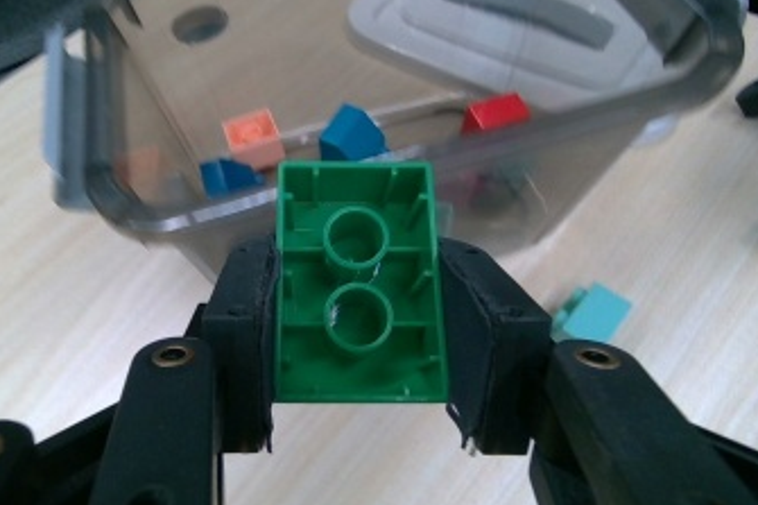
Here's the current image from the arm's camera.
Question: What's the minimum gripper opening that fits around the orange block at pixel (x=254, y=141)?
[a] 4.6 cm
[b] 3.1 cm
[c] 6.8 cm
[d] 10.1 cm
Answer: [b]

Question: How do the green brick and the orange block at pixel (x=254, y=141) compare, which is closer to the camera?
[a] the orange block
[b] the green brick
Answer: [b]

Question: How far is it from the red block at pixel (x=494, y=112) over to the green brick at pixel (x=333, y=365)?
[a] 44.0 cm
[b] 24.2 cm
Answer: [b]

